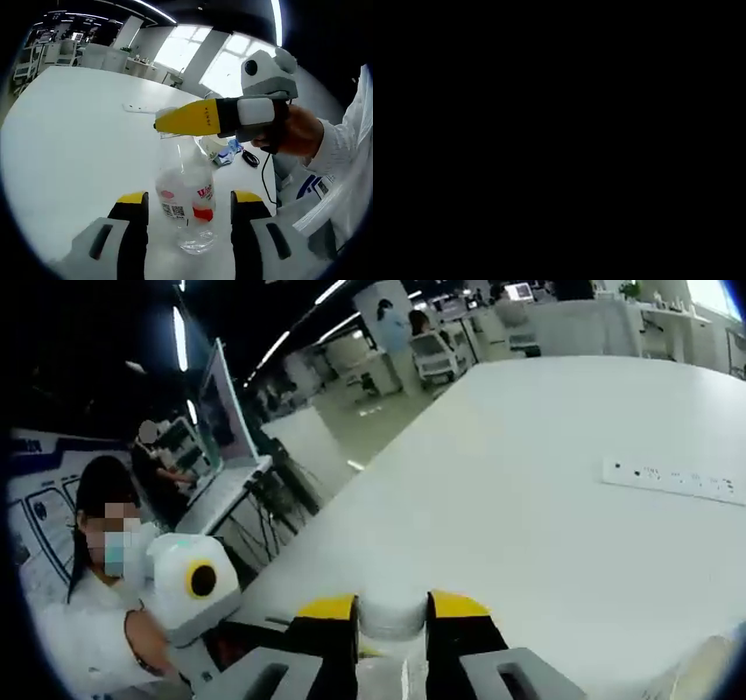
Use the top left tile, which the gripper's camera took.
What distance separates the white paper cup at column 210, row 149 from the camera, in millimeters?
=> Approximately 292 millimeters.
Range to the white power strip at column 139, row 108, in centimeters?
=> Approximately 40.6 centimeters.
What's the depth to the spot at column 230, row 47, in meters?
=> Approximately 2.279 meters.
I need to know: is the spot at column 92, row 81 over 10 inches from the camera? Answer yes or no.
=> Yes.
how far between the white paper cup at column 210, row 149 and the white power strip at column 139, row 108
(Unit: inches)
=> Approximately 11.3 inches.
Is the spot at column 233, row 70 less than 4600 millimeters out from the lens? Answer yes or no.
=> Yes.
